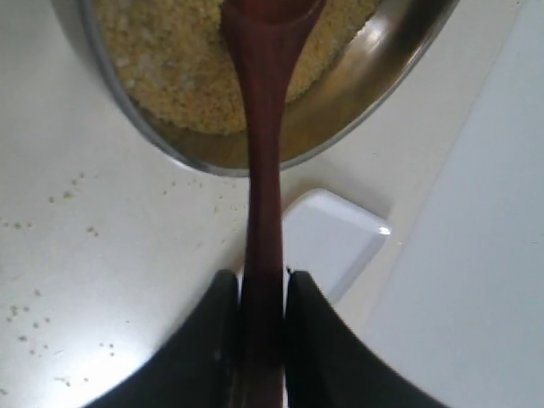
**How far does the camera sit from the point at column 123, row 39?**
approx. 94 mm

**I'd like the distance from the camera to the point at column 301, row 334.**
approx. 88 mm

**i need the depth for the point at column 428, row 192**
approx. 565 mm

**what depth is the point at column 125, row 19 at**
approx. 92 mm

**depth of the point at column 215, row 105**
approx. 130 mm

